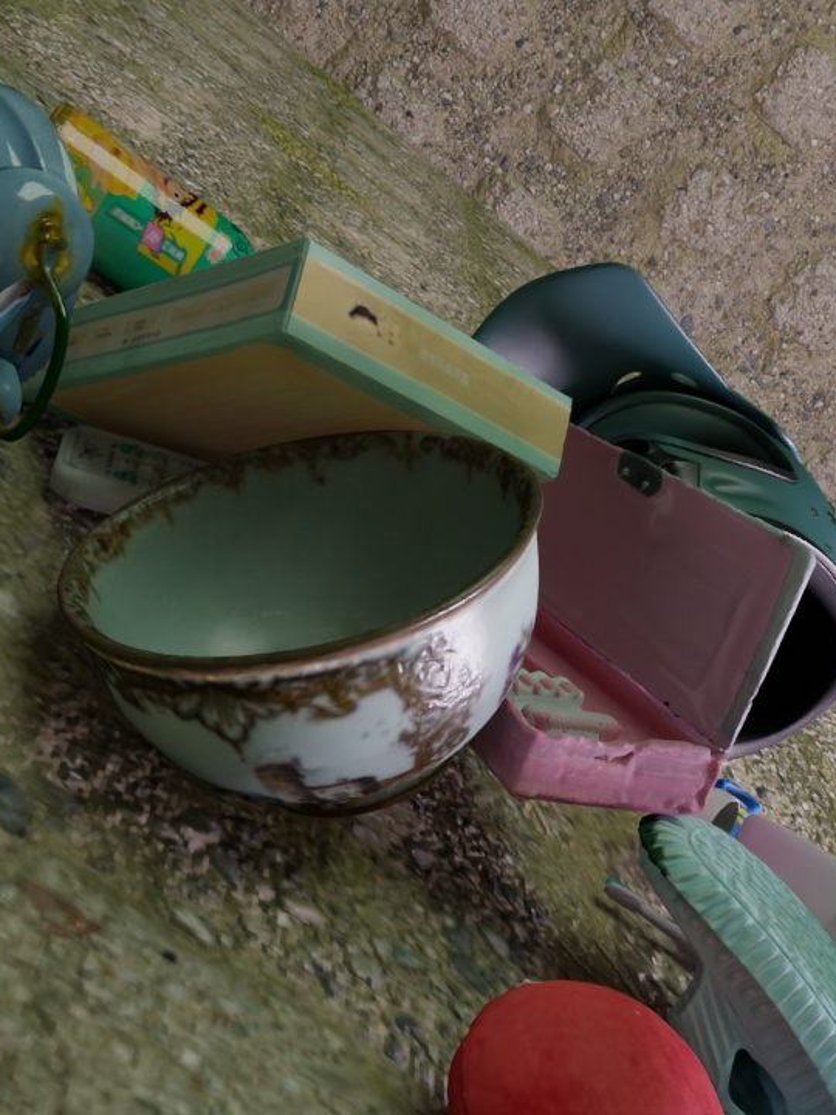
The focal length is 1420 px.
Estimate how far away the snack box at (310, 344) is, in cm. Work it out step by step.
Edges: (60, 375), (570, 410)
Physical span ≈ 21.1 cm
Span in the image = √((570 - 60)² + (410 - 375)²) = 511 px
Depth = focal length × physical span / span in the image = 1420 × 21.1 / 511 = 58.6 cm
